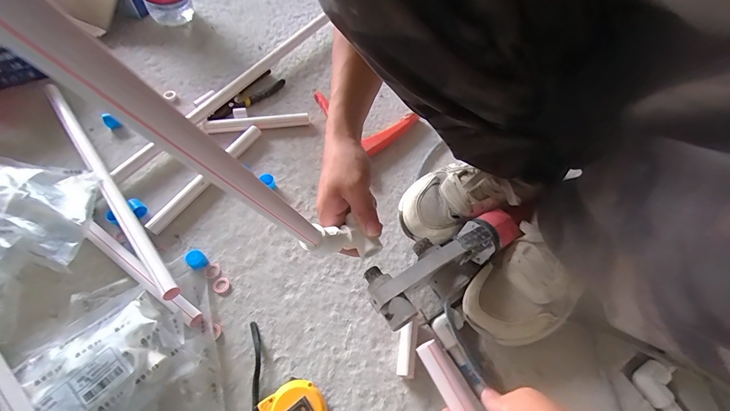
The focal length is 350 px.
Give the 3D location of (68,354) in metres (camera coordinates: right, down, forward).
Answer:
(-0.326, 0.163, 0.384)

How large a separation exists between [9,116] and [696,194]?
957 mm

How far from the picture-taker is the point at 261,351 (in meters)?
0.431

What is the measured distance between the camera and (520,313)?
0.434 meters

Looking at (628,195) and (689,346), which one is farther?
(628,195)

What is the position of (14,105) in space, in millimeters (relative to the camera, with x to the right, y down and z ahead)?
(-664, -189, 663)

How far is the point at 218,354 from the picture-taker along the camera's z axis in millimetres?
426

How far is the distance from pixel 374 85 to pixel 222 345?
38.0 cm

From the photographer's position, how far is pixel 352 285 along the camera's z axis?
48.6cm

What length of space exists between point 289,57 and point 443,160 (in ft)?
1.261

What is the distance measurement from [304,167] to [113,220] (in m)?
0.283

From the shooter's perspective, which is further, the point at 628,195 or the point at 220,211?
the point at 220,211

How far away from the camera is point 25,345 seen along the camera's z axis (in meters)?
0.416

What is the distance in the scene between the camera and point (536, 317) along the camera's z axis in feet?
1.429

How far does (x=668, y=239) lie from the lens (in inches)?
5.79

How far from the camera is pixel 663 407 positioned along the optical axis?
1.438ft

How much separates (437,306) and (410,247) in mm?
93

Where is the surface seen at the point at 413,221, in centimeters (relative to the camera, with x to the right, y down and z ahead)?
(6.8, 2.3, 49.3)

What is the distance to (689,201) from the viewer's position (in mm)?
144

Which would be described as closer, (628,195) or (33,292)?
(628,195)

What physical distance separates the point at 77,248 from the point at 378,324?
1.294 ft

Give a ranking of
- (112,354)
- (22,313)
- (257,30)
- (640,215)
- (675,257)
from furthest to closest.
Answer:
(257,30)
(22,313)
(112,354)
(640,215)
(675,257)

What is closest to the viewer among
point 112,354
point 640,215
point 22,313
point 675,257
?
point 675,257
